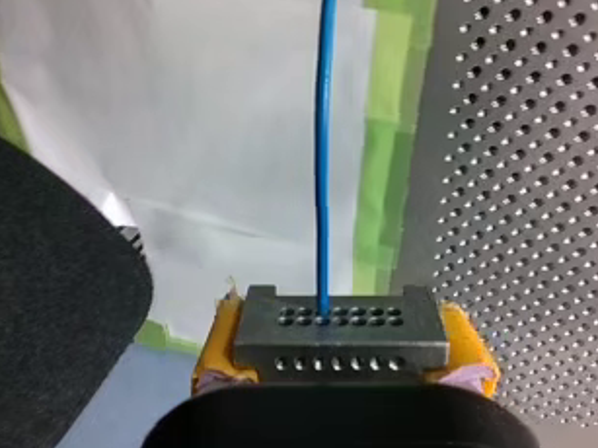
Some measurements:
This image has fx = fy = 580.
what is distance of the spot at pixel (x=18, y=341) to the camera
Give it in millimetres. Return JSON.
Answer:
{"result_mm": 578}
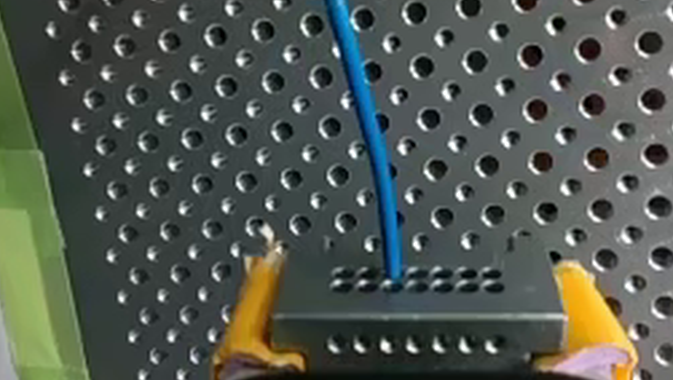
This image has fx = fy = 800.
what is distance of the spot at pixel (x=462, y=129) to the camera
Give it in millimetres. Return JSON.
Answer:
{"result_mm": 299}
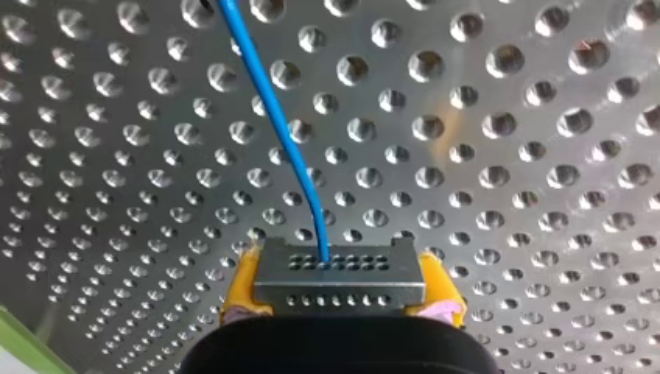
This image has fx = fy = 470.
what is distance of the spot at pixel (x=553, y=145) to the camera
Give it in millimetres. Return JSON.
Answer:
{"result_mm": 140}
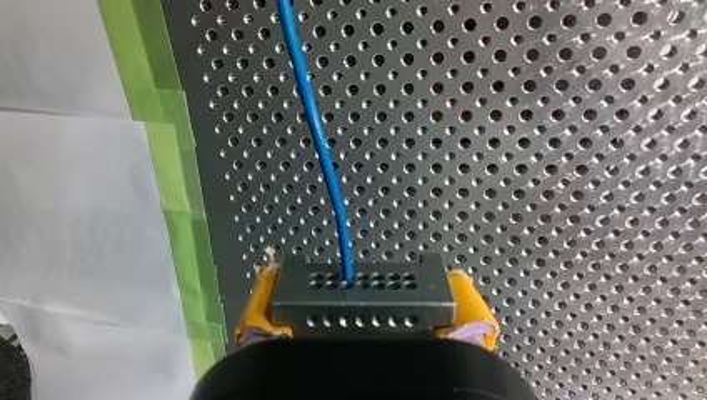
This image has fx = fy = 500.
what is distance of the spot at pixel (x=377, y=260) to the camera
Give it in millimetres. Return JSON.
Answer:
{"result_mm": 429}
